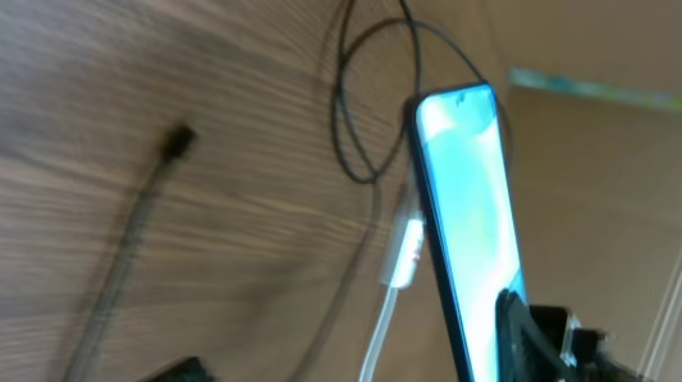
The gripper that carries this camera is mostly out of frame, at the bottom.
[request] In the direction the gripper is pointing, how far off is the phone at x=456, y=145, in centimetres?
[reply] I'd say 10.1 centimetres.
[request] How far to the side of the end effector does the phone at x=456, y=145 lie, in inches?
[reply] Estimate: 0.9 inches right.
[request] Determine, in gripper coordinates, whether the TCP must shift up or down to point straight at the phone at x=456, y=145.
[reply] It's up in the gripper's frame.
